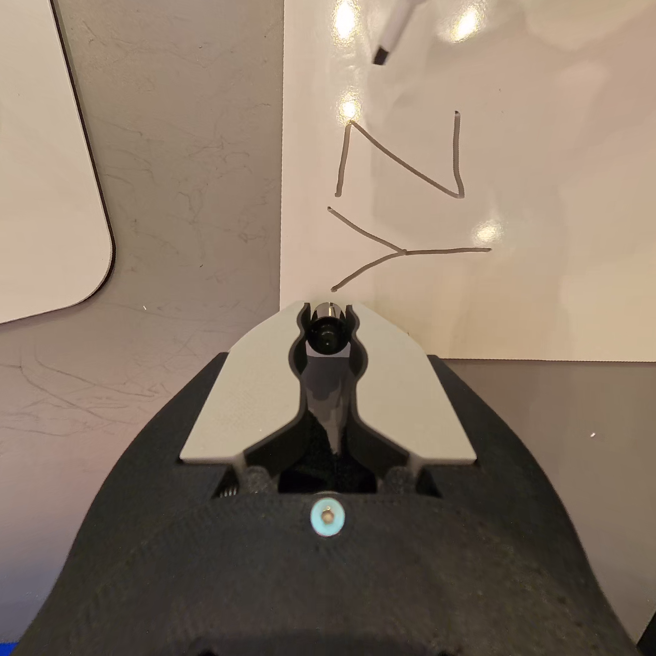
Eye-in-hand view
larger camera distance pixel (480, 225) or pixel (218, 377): pixel (480, 225)
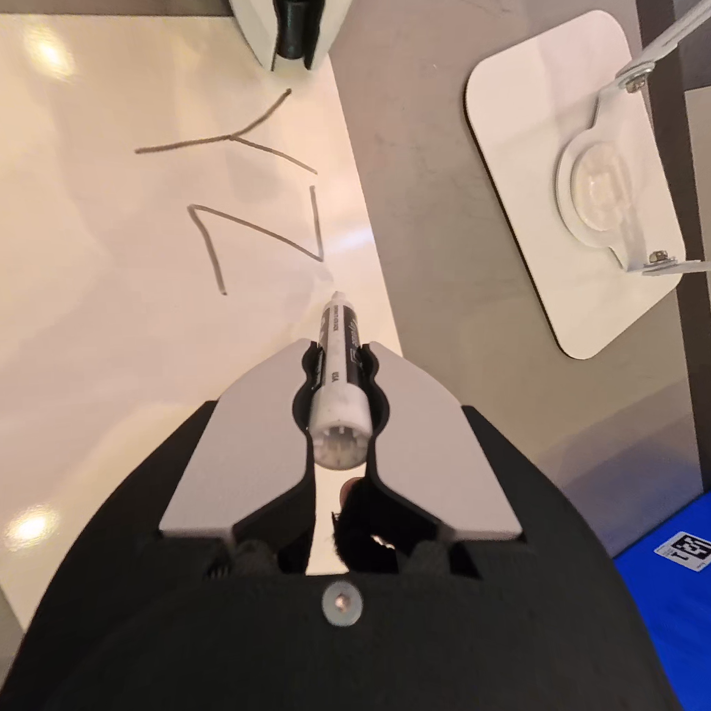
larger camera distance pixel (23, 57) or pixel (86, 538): pixel (23, 57)
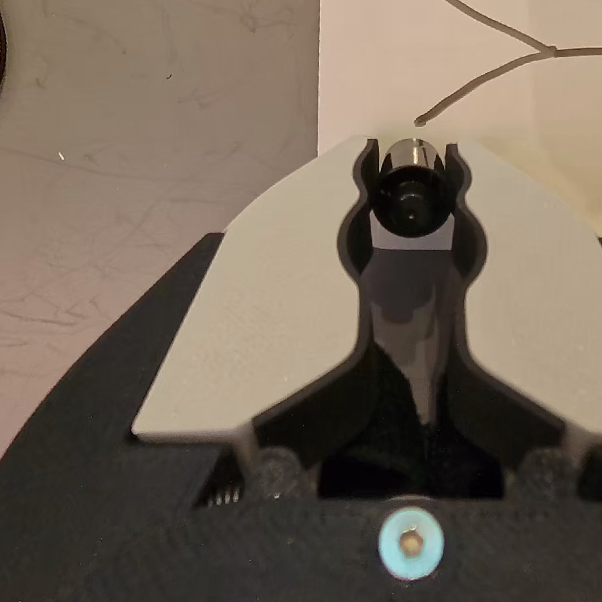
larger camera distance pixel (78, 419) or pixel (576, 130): pixel (576, 130)
